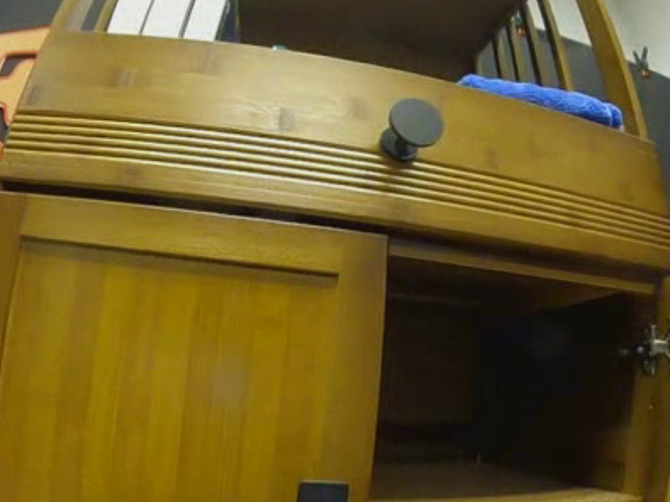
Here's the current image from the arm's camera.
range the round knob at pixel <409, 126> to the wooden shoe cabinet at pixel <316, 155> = 2.8 inches.
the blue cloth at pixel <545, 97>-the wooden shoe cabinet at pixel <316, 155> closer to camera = The wooden shoe cabinet.
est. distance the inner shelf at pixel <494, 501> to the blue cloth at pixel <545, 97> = 16.8 inches.
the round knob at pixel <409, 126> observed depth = 14.4 inches.
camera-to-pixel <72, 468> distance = 11.4 inches.
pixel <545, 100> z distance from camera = 19.1 inches.
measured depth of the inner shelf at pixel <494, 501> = 16.5 inches.
